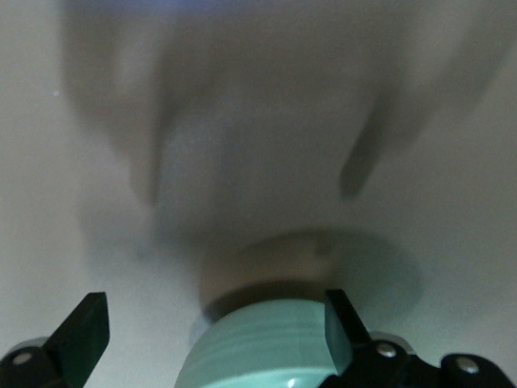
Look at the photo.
1. For alignment with the mint-green bowl located at (268, 344), how should the TCP move across and up or down in its own frame in metres? Reply in plain English.
Shift it 0.023m to the right and 0.025m down.
